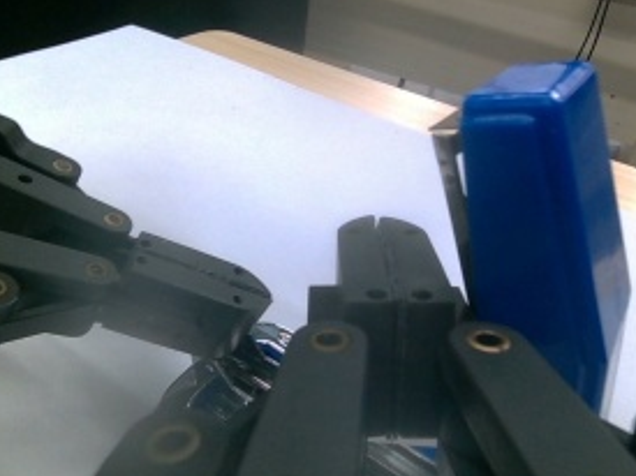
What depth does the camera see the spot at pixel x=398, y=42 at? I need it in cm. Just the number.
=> 139.6
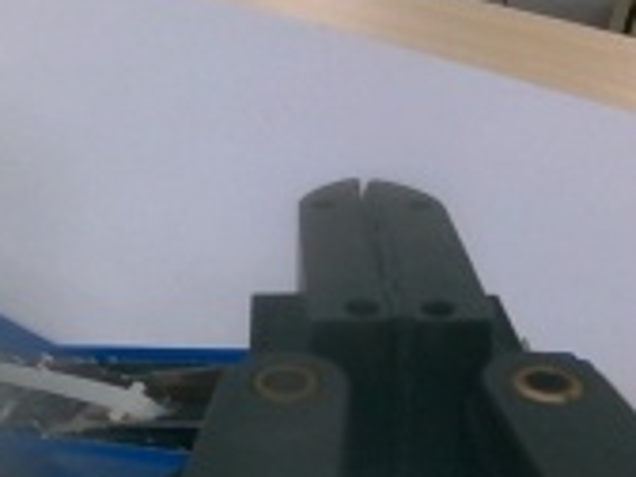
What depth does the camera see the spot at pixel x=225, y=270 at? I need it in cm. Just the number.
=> 22.6
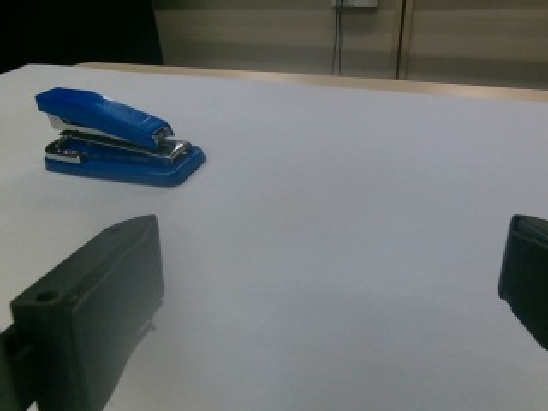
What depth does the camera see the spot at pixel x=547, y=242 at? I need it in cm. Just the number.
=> 7.5
